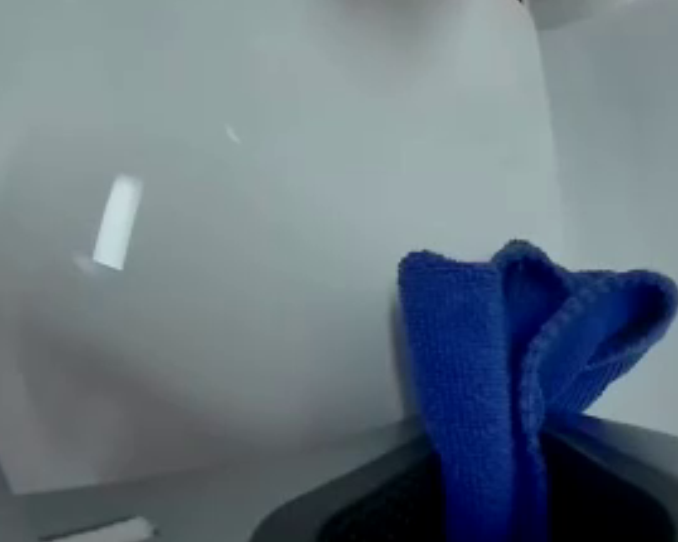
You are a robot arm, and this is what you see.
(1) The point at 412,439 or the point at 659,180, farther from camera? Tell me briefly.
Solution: the point at 659,180
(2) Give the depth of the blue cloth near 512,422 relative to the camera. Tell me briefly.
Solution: Estimated at 3.3 inches.
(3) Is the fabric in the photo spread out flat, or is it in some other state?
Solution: The fabric is bunched up and folded over itself rather than spread flat.
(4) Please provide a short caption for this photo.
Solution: Blue cloth against a glossy white surface
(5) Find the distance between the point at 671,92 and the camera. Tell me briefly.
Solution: Approximately 6.3 inches.
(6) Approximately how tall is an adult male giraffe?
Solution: About 5 to 5.5 metres
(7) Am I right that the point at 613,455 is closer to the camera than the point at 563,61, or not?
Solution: yes
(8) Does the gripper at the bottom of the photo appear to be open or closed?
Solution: Closed, gripping a cloth
